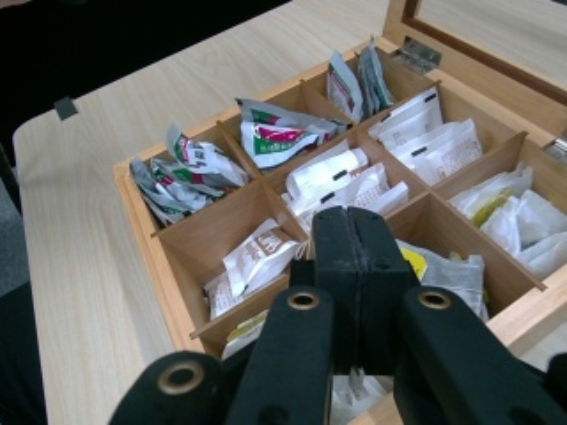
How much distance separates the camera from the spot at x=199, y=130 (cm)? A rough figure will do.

28

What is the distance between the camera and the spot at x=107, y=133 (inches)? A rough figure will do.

17

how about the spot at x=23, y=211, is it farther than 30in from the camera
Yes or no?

No.

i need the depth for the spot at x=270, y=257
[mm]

212

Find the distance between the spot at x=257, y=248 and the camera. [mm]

228

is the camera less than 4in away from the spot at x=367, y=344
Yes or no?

Yes.

